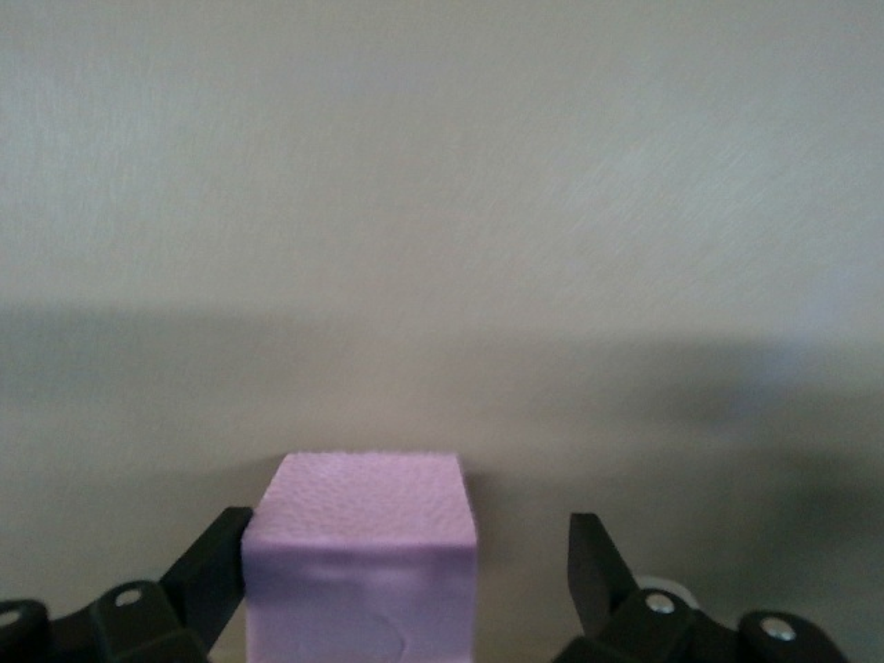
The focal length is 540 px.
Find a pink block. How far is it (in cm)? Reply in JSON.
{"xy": [361, 539], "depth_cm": 13.2}
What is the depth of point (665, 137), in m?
0.18
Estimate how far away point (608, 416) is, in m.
0.19
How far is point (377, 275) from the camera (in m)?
0.18
